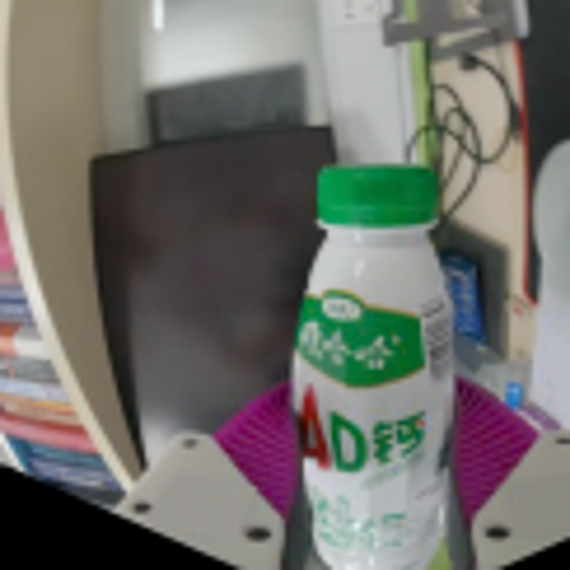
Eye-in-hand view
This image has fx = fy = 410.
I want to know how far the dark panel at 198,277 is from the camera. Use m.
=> Roughly 0.487 m
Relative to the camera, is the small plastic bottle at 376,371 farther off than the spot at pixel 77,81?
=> No
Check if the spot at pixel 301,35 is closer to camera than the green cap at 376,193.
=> No
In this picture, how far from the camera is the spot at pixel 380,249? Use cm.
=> Roughly 10.2 cm
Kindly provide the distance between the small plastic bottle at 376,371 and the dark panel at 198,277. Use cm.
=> Roughly 40.8 cm
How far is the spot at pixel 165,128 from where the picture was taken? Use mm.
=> Roughly 531 mm
